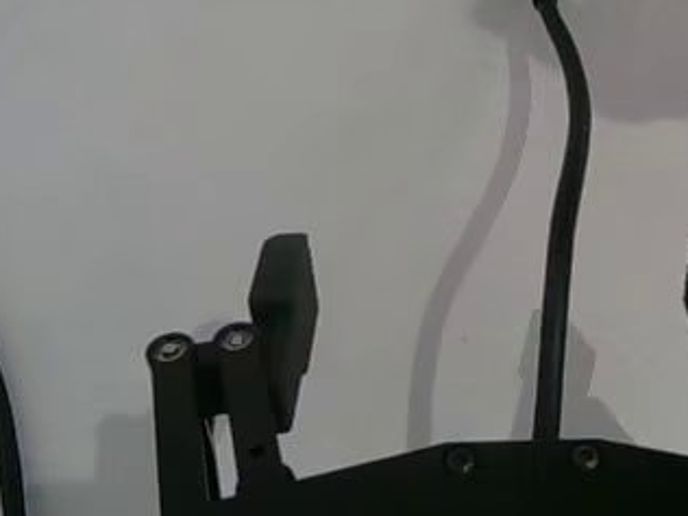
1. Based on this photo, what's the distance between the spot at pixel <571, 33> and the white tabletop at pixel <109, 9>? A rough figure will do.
13 centimeters
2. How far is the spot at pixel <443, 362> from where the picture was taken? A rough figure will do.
21 centimeters
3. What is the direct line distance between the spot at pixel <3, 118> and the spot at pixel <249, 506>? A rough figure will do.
18 centimeters
